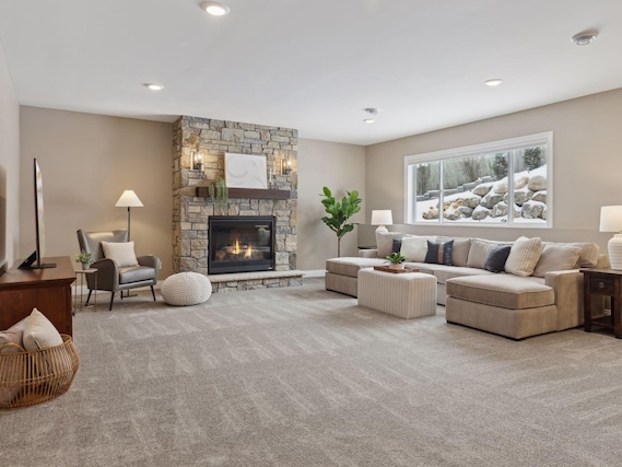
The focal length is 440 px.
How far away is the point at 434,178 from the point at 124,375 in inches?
228

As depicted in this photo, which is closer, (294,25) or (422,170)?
(294,25)

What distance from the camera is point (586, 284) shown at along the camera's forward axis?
4312 mm

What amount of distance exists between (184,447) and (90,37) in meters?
3.33

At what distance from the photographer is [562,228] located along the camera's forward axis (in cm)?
536

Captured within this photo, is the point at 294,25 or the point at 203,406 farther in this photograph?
the point at 294,25

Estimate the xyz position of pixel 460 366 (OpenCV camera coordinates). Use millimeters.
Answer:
(1116, 993, 3251)

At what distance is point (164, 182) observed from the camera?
6.99 meters

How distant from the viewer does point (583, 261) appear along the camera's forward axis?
4.62 meters

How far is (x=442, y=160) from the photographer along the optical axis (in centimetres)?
721

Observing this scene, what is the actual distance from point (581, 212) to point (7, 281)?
18.7ft

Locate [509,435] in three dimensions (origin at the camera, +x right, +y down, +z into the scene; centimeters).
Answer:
(101, 103, 221)

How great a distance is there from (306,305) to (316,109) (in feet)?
8.68

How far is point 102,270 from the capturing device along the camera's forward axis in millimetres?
5405

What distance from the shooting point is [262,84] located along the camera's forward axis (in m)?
4.91

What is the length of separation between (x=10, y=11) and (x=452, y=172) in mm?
5921

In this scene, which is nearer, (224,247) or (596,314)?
(596,314)

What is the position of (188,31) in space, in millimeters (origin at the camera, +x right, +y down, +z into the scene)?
(-978, -1619, 3552)

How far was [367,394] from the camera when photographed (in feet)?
9.02

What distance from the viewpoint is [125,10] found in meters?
3.21

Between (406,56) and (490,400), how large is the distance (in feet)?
9.68

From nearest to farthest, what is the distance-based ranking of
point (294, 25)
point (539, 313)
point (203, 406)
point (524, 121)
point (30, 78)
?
point (203, 406) < point (294, 25) < point (539, 313) < point (30, 78) < point (524, 121)

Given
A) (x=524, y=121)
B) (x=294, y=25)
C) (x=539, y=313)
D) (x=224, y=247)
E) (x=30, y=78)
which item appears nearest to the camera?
(x=294, y=25)
